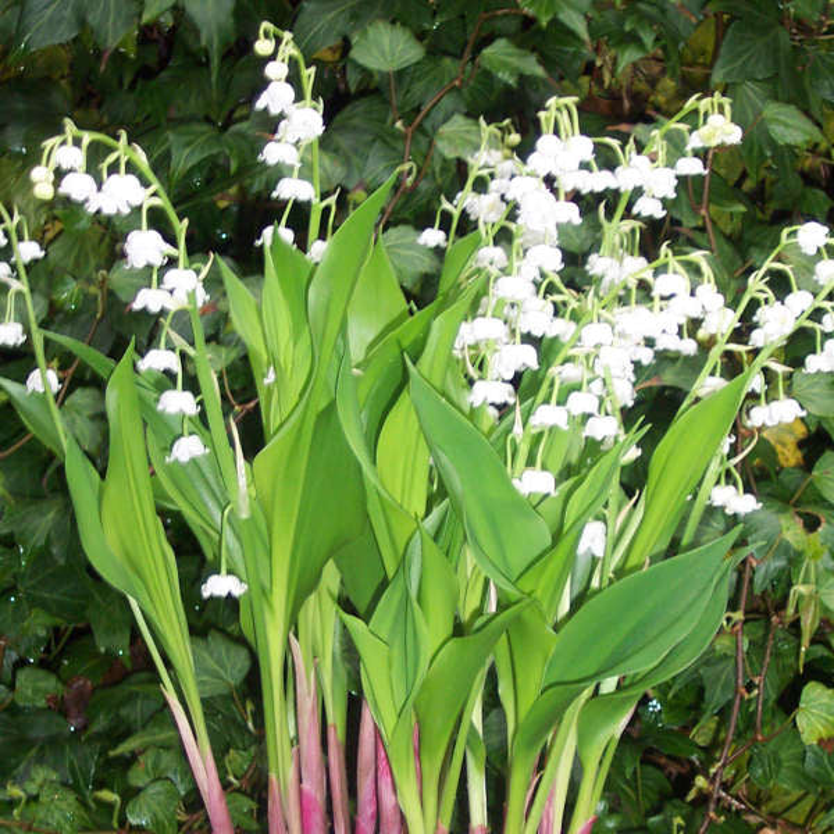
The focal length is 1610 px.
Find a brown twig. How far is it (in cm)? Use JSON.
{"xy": [438, 100], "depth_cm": 81.8}
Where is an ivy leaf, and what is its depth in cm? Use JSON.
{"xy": [749, 52], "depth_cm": 82.7}
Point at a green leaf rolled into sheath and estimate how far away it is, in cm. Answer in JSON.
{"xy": [478, 488], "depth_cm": 60.2}
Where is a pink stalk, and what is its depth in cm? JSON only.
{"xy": [387, 794], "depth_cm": 69.2}
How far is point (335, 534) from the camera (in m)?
0.65
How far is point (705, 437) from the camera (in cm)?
63.9
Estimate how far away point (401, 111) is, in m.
0.82
